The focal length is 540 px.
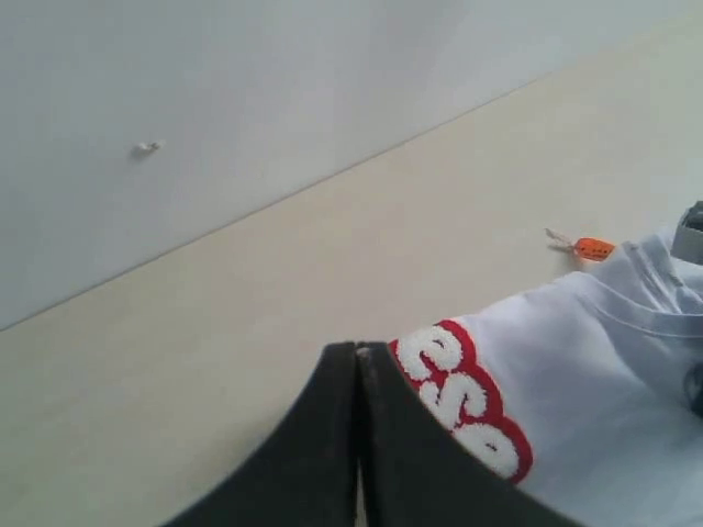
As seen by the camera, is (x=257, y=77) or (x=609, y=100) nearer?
(x=257, y=77)

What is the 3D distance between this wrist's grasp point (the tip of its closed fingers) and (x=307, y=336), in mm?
357

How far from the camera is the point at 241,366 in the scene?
0.458 meters

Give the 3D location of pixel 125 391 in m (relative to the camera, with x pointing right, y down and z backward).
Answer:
(-0.185, 0.126, -0.452)

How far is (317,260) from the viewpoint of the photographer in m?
0.519

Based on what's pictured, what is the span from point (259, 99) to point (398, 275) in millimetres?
200

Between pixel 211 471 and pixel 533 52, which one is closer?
pixel 211 471

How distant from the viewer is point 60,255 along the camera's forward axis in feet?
1.548

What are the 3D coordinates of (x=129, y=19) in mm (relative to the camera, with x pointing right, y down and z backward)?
(-148, -147, -366)

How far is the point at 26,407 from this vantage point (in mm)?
449

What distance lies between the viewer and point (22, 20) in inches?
13.14

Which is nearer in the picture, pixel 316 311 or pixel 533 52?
pixel 316 311

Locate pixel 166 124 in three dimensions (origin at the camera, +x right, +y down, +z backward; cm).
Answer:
(-14.7, -9.2, -43.7)

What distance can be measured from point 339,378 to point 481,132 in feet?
1.815

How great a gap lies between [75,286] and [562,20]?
580 millimetres

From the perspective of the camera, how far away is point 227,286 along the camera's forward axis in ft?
1.669

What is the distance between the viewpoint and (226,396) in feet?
1.451

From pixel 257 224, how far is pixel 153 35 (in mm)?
216

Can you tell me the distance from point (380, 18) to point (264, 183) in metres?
0.190

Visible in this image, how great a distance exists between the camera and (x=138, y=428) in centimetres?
43.2

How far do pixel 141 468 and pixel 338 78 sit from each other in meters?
0.363

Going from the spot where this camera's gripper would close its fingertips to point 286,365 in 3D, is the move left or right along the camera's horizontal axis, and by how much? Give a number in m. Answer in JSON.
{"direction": "left", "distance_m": 0.055}

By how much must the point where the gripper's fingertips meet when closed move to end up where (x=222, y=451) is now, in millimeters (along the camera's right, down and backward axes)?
(-99, 131, -297)

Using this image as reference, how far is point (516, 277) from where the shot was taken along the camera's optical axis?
0.491 metres

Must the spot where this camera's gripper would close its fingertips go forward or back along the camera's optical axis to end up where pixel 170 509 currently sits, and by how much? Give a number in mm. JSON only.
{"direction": "forward", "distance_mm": 275}
